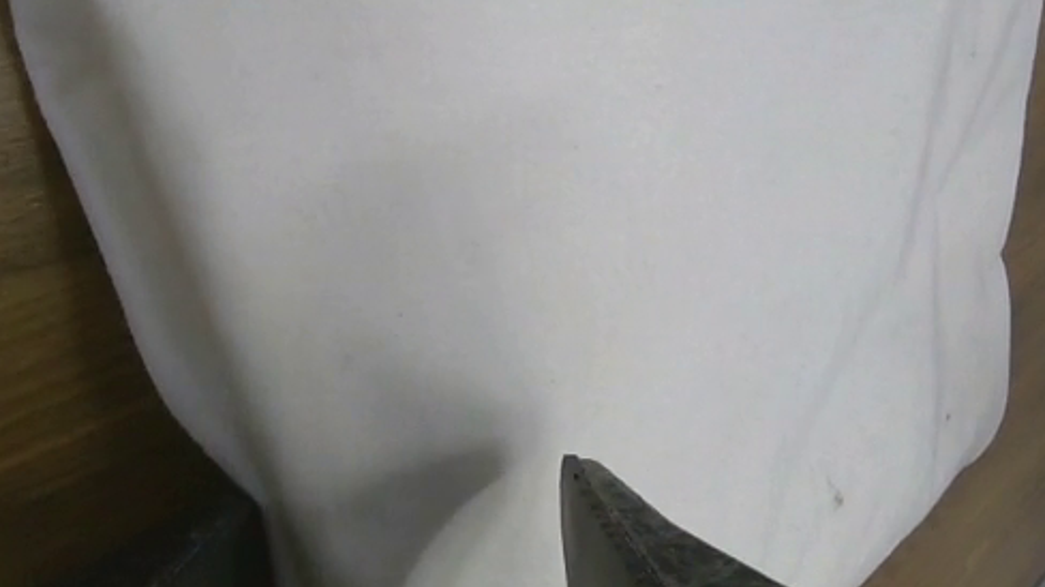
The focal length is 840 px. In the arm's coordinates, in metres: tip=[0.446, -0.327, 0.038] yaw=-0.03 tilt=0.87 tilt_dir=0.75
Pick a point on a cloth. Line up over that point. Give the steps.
Cloth: pixel (485, 166)
Where the gripper would land: (427, 471)
Error right in the picture ≈ 0.010 m
Error up in the picture ≈ 0.052 m
Picture right, in the arm's axes = (cos(yaw), sin(yaw)) = (cos(-0.03), sin(-0.03)) = (1.000, -0.030)
Picture up, in the arm's axes = (-sin(yaw), cos(yaw)) = (0.030, 1.000)
Move = error right × picture right + error up × picture up = 0.010 × (1.000, -0.030) + 0.052 × (0.030, 1.000) = (0.012, 0.052) m
Target = tip + move = (0.446, -0.327) + (0.012, 0.052) = (0.458, -0.275) m
Distance to move = √(0.012² + 0.052²) = 0.053 m
Lined up before the move (within 0.02 m)? 0.053 ≥ 0.02, so no
